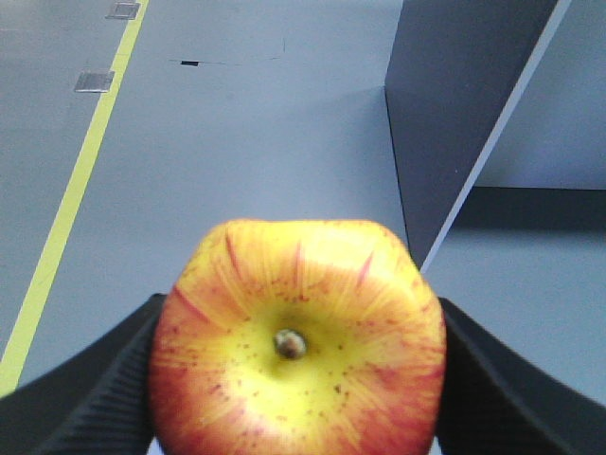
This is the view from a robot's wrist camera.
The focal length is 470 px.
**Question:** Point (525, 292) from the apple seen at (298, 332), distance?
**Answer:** 1.30m

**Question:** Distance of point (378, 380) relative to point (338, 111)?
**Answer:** 1.58m

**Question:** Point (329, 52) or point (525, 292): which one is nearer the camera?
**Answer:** point (525, 292)

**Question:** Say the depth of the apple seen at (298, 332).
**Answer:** 0.10m

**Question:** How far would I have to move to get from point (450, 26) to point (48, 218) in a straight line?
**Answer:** 1.16m

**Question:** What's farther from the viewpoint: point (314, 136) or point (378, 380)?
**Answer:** point (314, 136)

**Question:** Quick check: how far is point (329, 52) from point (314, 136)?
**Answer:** 0.46m

